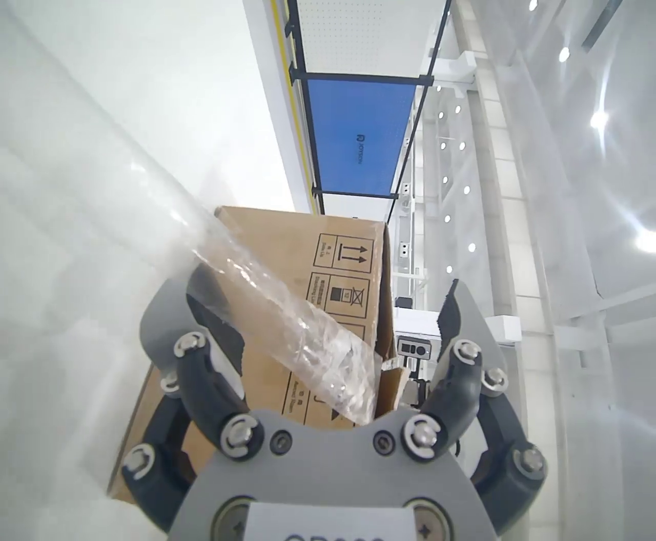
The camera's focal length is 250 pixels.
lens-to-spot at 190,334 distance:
8 centimetres
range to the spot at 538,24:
494 centimetres
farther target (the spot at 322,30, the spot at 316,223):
The spot at 322,30
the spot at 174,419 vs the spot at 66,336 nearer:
The spot at 174,419
